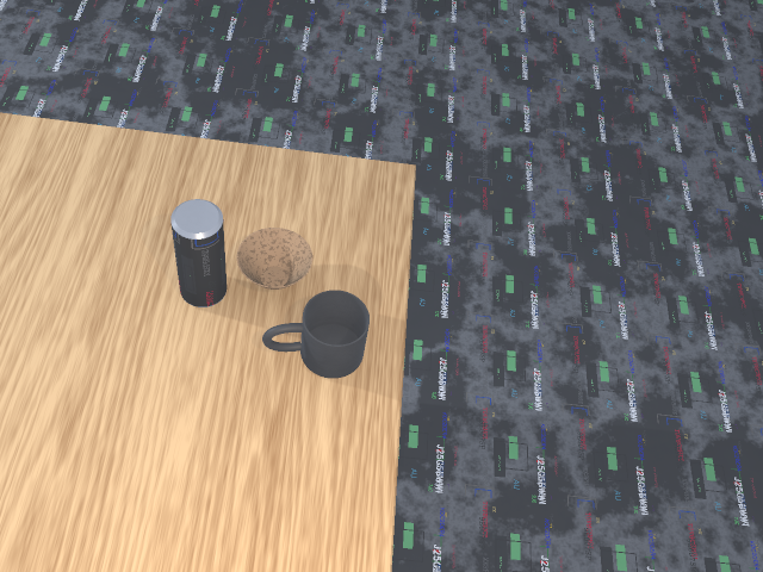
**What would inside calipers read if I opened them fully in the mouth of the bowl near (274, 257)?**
83mm

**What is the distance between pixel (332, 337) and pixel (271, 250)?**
130mm

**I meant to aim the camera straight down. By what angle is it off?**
36°

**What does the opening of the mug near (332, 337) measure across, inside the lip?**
68mm

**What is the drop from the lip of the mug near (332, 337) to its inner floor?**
66mm

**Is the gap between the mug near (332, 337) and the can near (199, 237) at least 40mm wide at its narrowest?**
Yes

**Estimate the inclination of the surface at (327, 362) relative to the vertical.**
0°

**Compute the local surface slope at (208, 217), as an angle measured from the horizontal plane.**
0°

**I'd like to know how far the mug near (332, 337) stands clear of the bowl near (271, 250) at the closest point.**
39mm

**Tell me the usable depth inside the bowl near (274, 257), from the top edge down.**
39mm

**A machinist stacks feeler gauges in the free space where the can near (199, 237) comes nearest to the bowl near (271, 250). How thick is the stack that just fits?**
13mm

